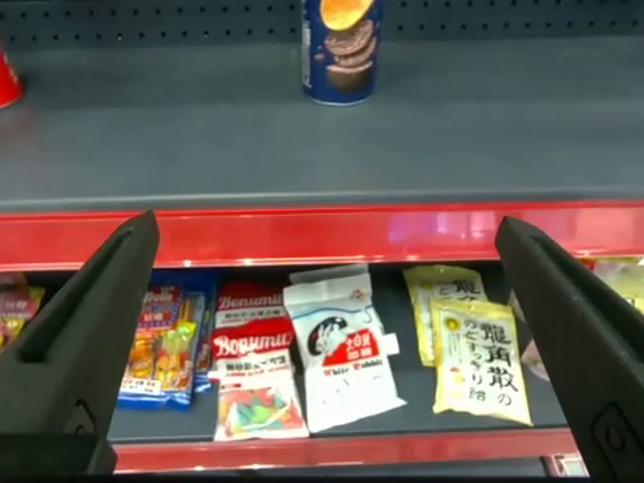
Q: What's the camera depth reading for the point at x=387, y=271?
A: 80.9 cm.
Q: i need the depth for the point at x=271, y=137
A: 36.0 cm.
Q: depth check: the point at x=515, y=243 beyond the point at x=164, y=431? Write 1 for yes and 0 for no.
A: 0
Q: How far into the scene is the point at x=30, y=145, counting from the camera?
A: 34.8 cm.
